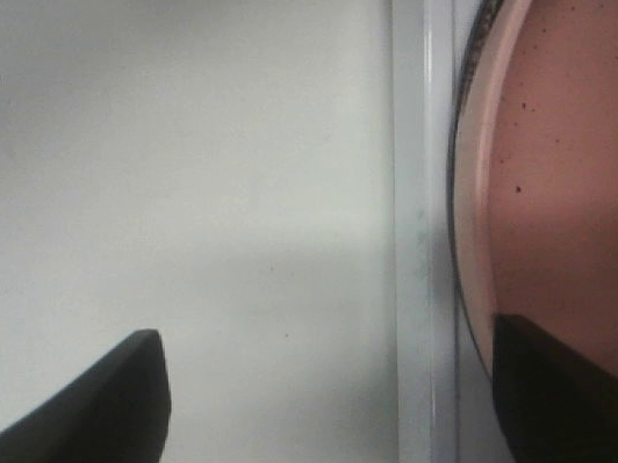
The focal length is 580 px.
The pink plate seen at <579, 165> is at a depth of 0.16 metres.
The surface at <258, 309> is at a depth of 0.21 metres.
The surface at <560, 434> is at a depth of 0.09 metres.
